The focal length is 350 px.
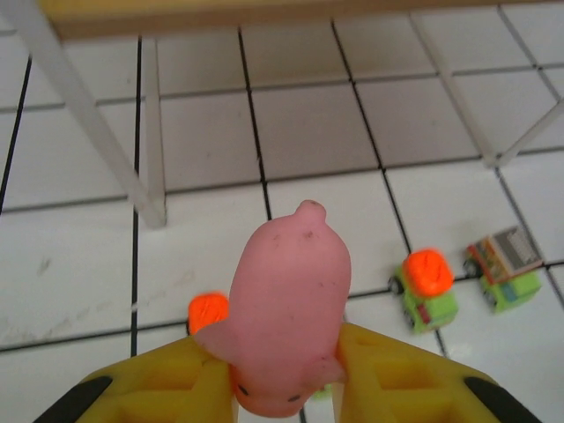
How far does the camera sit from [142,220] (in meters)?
0.260

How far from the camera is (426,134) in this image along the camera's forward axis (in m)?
0.311

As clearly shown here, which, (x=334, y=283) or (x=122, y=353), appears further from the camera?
(x=122, y=353)

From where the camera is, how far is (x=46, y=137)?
0.288 metres

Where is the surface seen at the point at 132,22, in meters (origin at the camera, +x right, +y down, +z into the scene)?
(-0.054, -0.070, 0.126)

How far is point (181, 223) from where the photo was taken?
0.857 ft

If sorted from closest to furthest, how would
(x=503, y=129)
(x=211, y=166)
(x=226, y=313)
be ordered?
(x=226, y=313) → (x=211, y=166) → (x=503, y=129)

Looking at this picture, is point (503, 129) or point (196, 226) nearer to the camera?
point (196, 226)

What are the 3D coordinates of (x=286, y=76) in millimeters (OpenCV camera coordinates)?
(6, -132, 333)

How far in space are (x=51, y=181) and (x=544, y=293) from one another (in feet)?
1.250

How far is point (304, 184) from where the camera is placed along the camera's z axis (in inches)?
11.08

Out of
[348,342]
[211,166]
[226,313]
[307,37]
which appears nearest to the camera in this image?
[348,342]

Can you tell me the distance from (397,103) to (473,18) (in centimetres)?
17.1

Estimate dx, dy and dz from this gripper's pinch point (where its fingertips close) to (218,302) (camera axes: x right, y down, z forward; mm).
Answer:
(-37, 18, 110)

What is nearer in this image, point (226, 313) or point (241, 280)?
point (241, 280)

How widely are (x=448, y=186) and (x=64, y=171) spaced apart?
0.312 meters

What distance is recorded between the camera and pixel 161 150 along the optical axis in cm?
28.8

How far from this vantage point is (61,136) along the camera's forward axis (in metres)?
0.290

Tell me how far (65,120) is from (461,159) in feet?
1.127

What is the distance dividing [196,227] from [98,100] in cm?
15.8

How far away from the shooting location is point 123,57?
1.091 ft

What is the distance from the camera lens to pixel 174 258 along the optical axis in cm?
24.9

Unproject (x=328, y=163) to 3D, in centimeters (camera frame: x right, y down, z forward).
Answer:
(4.0, -4.2, 29.1)

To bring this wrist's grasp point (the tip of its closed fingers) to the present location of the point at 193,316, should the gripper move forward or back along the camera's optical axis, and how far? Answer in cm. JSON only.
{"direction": "forward", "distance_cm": 10.5}

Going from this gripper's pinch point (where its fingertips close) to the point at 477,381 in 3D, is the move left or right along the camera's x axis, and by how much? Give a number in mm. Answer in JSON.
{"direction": "right", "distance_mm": 34}

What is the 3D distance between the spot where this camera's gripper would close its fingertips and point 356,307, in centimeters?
15.8

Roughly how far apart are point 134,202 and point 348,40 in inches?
10.83
